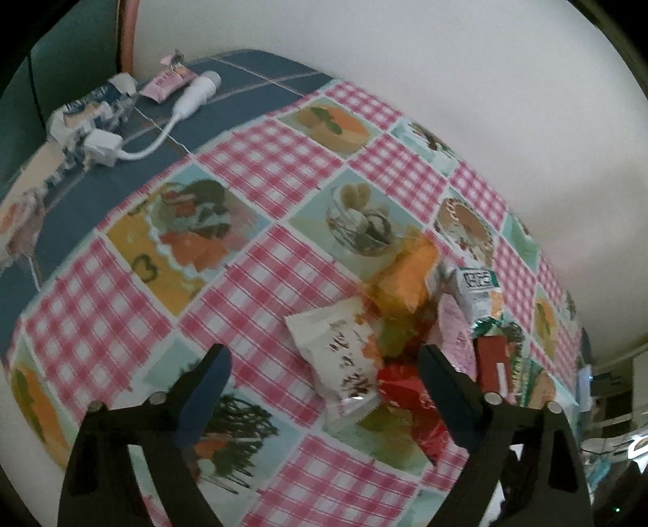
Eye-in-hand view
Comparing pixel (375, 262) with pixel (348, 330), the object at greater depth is pixel (375, 262).
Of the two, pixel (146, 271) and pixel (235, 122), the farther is pixel (235, 122).
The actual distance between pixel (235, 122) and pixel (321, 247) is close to 20.7 centimeters.
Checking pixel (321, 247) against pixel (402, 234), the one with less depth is pixel (321, 247).
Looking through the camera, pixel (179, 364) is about 14.7 centimeters away.
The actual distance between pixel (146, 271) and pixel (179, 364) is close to 7.8 centimeters.
